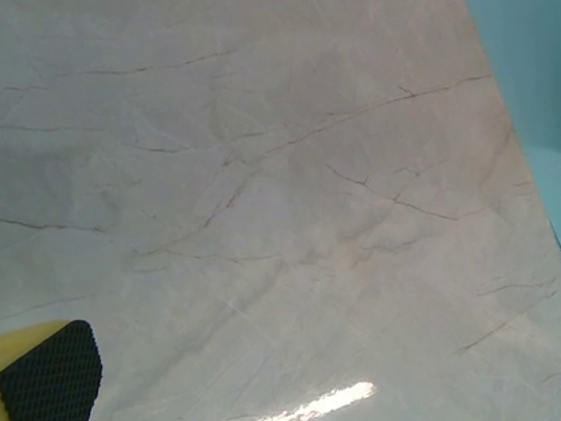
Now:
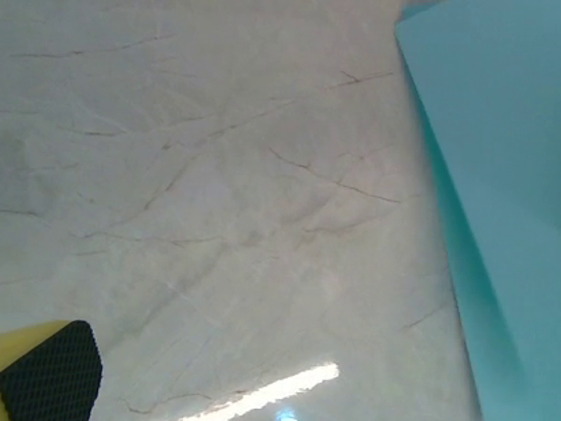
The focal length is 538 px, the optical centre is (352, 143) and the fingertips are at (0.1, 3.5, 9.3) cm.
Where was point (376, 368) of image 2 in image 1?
[432, 391]
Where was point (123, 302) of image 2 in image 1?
[184, 320]
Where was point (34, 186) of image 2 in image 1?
[100, 202]
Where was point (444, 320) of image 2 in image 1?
[501, 343]
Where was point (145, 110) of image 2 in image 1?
[206, 125]
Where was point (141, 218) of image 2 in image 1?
[201, 234]
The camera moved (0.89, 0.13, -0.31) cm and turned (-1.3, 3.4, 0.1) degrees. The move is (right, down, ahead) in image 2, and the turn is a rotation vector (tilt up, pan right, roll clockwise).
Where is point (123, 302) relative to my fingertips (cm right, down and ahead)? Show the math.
Match in image 1: (184, 320)
Lens distortion: small
Without the rotation = (184, 320) rotated by (1.3, -3.4, -0.1) degrees = (150, 310)
Shift in x = 150 - 123 = 27 px
Pixels from centre = 150 - 352 = -202 px
Depth = (focal length * move right - pixels from centre * move ahead) / shift = (538 * 0.89 - (-202) * (-0.31)) / 27 = (478.82 - 62.62) / 27 = 416.2 / 27 = 15.4 cm
Right of the camera = (x - centre x) * depth / focal length = (123 - 352) * 15.4 / 538 = -6.6 cm
Down from the camera = (y - centre y) * depth / focal length = (302 - 143) * 15.4 / 538 = 4.6 cm
From the fingertips = (right, down, depth) - fingertips = (-6.6, 4.6, 15.4) - (0.1, 3.5, 9.3) = (-6.7, 1.1, 6.1) cm
If I closed now, would that point be between the fingertips? no
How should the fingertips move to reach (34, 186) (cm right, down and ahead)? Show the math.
Match in image 1: (100, 202)
Lens distortion: small
Without the rotation = (100, 202) rotated by (1.3, -3.4, -0.1) degrees = (61, 192)
Shift in x = 61 - 34 = 27 px
Pixels from centre = 61 - 352 = -291 px
Depth = (focal length * move right - pixels from centre * move ahead) / shift = (538 * 0.89 - (-291) * (-0.31)) / 27 = (478.82 - 90.21) / 27 = 388.61 / 27 = 14.4 cm
Right of the camera = (x - centre x) * depth / focal length = (34 - 352) * 14.4 / 538 = -8.5 cm
Down from the camera = (y - centre y) * depth / focal length = (186 - 143) * 14.4 / 538 = 1.2 cm
From the fingertips = (right, down, depth) - fingertips = (-8.5, 1.2, 14.4) - (0.1, 3.5, 9.3) = (-8.6, -2.3, 5.1) cm
If I closed now, would that point be between the fingertips? no
